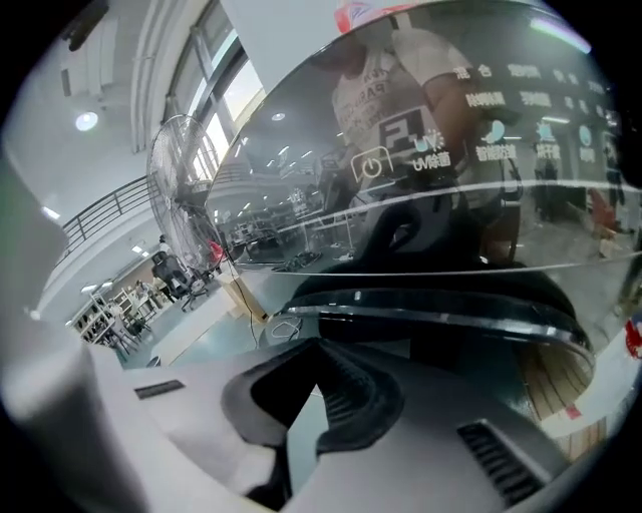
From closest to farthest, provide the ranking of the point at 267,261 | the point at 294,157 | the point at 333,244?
the point at 294,157 → the point at 333,244 → the point at 267,261

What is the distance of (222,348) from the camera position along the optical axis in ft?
3.561

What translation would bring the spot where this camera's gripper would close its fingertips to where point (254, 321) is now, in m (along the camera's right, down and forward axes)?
(-0.585, 0.490, 1.115)

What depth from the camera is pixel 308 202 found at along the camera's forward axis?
88 millimetres

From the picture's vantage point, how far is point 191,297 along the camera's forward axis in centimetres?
232.6

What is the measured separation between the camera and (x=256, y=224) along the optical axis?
137mm

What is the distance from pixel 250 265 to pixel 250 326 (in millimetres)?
1282

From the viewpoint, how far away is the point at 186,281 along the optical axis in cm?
211.5

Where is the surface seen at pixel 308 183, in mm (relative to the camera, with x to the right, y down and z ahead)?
(-7, -43, 80)

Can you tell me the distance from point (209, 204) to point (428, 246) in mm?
268

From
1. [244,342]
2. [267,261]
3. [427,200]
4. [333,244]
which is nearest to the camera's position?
[427,200]

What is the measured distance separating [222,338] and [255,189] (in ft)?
5.398

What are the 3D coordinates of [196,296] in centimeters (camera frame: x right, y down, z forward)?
(-244.7, 71.0, 242.2)

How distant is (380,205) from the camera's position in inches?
2.55

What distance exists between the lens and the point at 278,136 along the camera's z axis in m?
0.072

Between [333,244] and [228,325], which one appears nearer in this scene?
[333,244]

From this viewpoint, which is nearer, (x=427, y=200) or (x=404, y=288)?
(x=427, y=200)

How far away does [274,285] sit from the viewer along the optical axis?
0.636 feet

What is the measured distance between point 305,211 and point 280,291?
0.429 ft

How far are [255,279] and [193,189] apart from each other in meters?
0.719

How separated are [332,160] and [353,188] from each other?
1.7 cm

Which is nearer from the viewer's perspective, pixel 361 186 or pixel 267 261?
pixel 361 186

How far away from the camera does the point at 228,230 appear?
0.193 metres

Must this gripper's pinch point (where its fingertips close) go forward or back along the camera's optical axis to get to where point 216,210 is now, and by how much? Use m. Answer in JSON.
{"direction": "forward", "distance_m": 0.079}

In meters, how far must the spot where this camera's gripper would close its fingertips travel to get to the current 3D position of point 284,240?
0.075

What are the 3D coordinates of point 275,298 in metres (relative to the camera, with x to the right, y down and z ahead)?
(-0.071, 0.059, 0.223)

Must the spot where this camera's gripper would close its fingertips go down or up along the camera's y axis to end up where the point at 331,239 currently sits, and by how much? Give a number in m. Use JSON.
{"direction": "up", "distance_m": 0.065}
